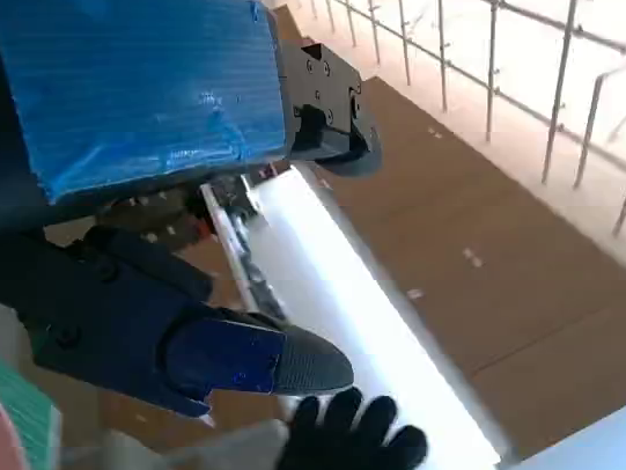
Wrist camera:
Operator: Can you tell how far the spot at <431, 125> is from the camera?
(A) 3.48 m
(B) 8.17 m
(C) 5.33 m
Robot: (A)
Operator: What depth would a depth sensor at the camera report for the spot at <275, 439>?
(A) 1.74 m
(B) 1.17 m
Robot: (A)
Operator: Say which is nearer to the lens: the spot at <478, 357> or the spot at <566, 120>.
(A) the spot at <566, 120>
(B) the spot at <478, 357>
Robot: (B)
